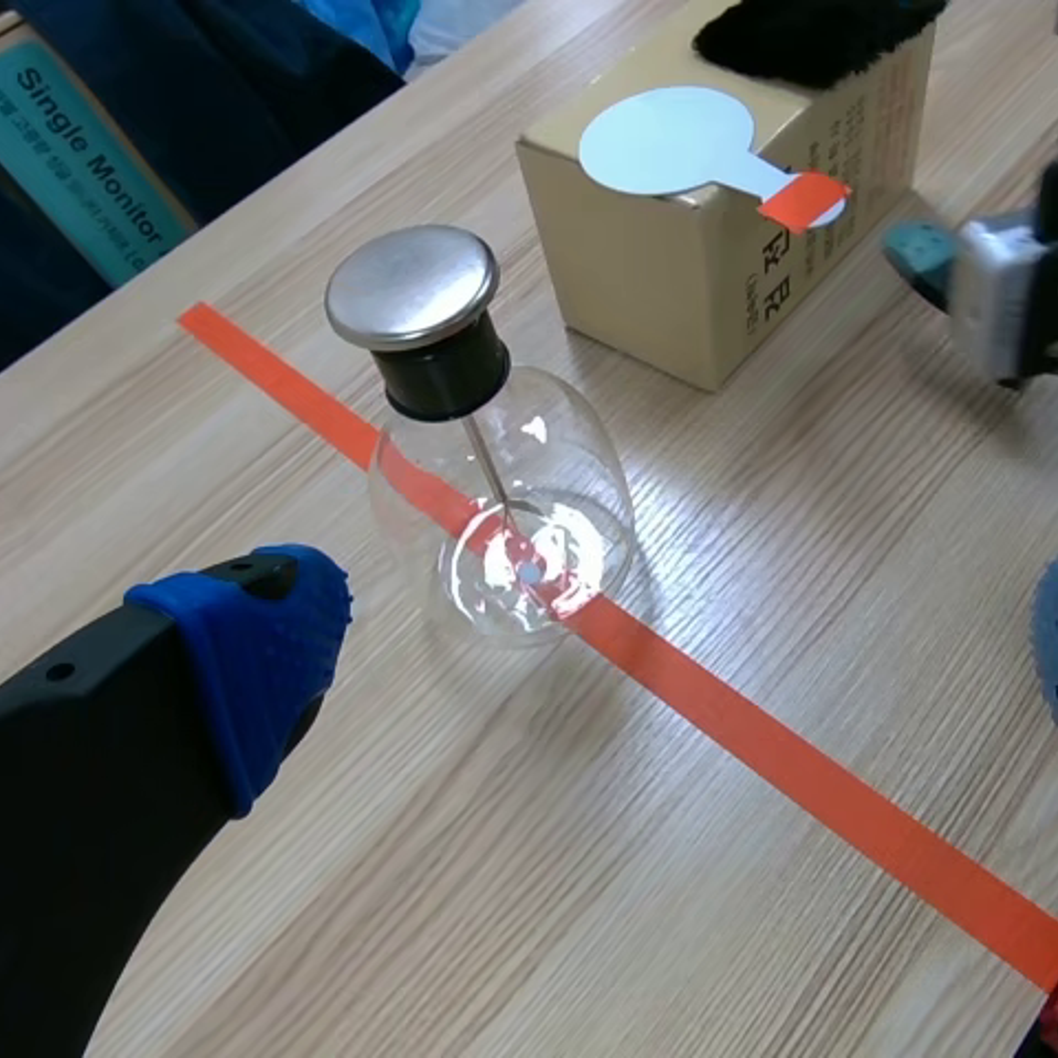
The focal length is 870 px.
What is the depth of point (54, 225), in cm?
54.6
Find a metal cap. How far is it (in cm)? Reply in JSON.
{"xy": [413, 285], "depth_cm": 23.8}
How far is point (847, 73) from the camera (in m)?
0.346
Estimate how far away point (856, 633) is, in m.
0.328
